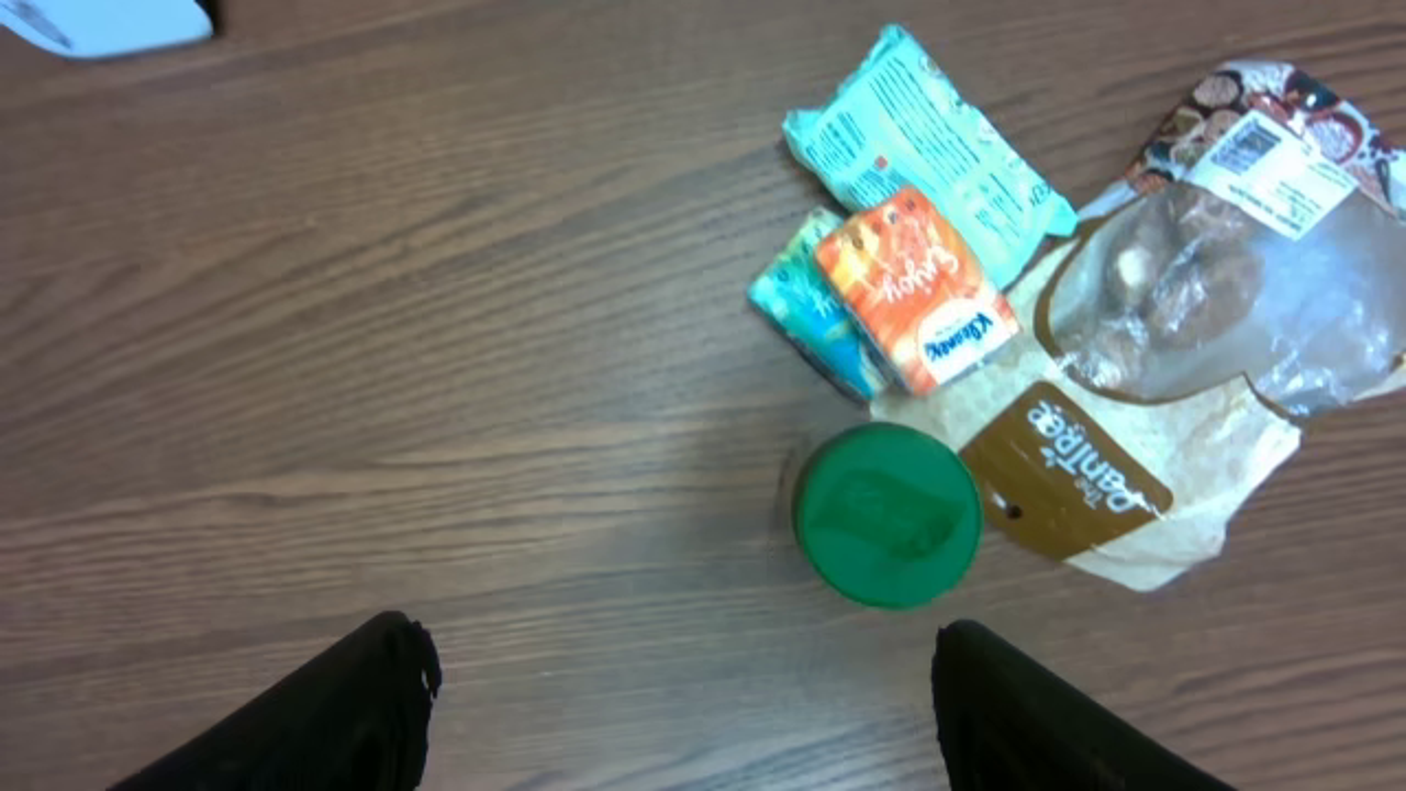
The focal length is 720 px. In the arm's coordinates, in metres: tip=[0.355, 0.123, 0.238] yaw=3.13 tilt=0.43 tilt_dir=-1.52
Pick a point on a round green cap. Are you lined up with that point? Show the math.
Round green cap: pixel (886, 508)
Where the gripper would land: (713, 466)
Offset right in the image ≈ 0.063 m
Offset up in the image ≈ -0.005 m
Image right, in the arm's axes = (cos(yaw), sin(yaw)) = (cos(3.13), sin(3.13)) = (-1.000, 0.012)
Image up, in the arm's axes = (-sin(yaw), cos(yaw)) = (-0.012, -1.000)
Move = offset right × image right + offset up × image up = 0.063 × (-1.000, 0.012) + (-0.005) × (-0.012, -1.000) = (-0.063, 0.006) m
Target = tip + move = (0.355, 0.123) + (-0.063, 0.006) = (0.292, 0.129) m
Length of the move = √((-0.063)² + 0.006²) = 0.063 m
Lined up (within 0.02 m)? 0.063 ≥ 0.02, so no
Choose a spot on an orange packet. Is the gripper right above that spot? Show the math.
Orange packet: pixel (901, 264)
Where the gripper would land: (713, 466)
Offset right in the image ≈ 0.075 m
Offset up in the image ≈ 0.087 m
Image right, in the arm's axes = (cos(yaw), sin(yaw)) = (cos(3.13), sin(3.13)) = (-1.000, 0.012)
Image up, in the arm's axes = (-sin(yaw), cos(yaw)) = (-0.012, -1.000)
Move = offset right × image right + offset up × image up = 0.075 × (-1.000, 0.012) + 0.087 × (-0.012, -1.000) = (-0.076, -0.086) m
Target = tip + move = (0.355, 0.123) + (-0.076, -0.086) = (0.279, 0.037) m
Length of the move = √((-0.076)² + (-0.086)²) = 0.115 m
Lined up (within 0.02 m)? 0.115 ≥ 0.02, so no
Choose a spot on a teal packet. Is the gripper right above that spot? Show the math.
Teal packet: pixel (895, 135)
Where the gripper would land: (713, 466)
Offset right in the image ≈ 0.077 m
Offset up in the image ≈ 0.148 m
Image right, in the arm's axes = (cos(yaw), sin(yaw)) = (cos(3.13), sin(3.13)) = (-1.000, 0.012)
Image up, in the arm's axes = (-sin(yaw), cos(yaw)) = (-0.012, -1.000)
Move = offset right × image right + offset up × image up = 0.077 × (-1.000, 0.012) + 0.148 × (-0.012, -1.000) = (-0.079, -0.147) m
Target = tip + move = (0.355, 0.123) + (-0.079, -0.147) = (0.276, -0.024) m
Length of the move = √((-0.079)² + (-0.147)²) = 0.167 m
Lined up (within 0.02 m)? 0.167 ≥ 0.02, so no
